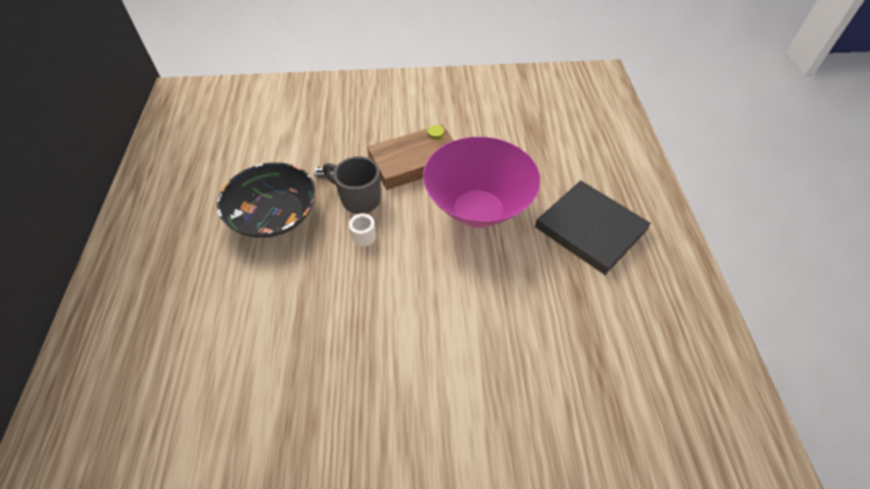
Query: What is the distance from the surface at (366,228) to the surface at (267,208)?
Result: 172 millimeters
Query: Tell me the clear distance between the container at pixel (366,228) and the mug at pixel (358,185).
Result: 26 millimeters
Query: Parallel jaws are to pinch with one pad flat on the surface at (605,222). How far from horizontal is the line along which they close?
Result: 90 degrees
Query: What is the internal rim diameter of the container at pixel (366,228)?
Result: 29 millimeters
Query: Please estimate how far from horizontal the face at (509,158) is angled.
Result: 60 degrees
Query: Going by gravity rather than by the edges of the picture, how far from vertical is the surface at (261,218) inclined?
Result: 90 degrees
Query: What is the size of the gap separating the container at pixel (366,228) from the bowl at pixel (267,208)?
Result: 64 millimeters
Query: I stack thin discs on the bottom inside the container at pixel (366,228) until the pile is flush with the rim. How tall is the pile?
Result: 28 millimeters
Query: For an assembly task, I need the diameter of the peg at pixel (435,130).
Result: 29 millimeters
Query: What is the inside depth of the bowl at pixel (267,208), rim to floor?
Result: 38 millimeters
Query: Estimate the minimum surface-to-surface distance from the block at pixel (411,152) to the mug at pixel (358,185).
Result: 10 millimeters
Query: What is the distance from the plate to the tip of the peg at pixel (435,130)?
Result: 10 millimeters
